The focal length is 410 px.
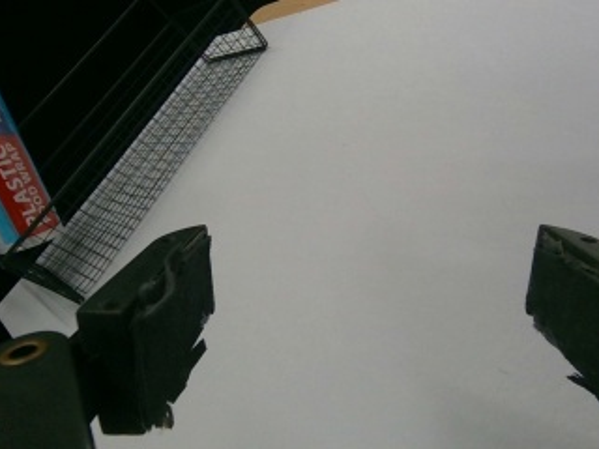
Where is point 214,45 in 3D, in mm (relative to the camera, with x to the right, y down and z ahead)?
(-123, -262, 606)

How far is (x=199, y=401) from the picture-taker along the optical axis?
260 millimetres

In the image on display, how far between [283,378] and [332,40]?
1.128 ft

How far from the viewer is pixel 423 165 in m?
0.260

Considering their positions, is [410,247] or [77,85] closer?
[410,247]

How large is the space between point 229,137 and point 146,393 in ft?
1.252

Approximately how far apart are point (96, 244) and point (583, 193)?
1.476ft

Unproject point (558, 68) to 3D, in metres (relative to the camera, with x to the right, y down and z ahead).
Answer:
(0.163, -0.098, 0.241)

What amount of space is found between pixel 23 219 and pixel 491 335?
16.60 inches

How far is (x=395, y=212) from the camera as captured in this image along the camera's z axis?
252 millimetres

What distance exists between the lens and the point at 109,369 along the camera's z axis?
0.222 ft

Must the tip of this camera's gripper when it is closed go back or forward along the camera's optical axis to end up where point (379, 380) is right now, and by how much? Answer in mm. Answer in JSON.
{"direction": "forward", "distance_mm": 89}

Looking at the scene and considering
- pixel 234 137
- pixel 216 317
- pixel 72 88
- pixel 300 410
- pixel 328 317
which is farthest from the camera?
pixel 72 88

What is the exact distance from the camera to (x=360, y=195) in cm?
27.8

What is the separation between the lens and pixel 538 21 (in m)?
0.273

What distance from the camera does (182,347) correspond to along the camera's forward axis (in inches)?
3.21

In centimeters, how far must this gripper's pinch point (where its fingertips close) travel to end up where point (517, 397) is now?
11.0

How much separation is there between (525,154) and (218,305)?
22.4 centimetres

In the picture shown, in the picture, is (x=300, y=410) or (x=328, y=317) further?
(x=328, y=317)

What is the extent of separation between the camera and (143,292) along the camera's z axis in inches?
2.78

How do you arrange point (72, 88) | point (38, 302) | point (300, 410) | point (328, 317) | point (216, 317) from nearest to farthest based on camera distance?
1. point (300, 410)
2. point (328, 317)
3. point (216, 317)
4. point (38, 302)
5. point (72, 88)

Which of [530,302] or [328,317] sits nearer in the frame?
[530,302]

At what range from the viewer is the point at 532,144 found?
22.1cm

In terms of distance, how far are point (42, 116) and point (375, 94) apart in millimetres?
434

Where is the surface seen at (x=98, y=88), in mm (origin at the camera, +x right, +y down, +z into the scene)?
(-267, -181, 565)

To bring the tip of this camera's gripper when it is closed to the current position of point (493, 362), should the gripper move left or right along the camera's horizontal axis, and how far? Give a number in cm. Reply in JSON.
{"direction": "right", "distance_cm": 6.8}

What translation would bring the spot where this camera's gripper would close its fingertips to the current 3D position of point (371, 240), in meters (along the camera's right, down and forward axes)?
(0.027, 0.003, 0.139)
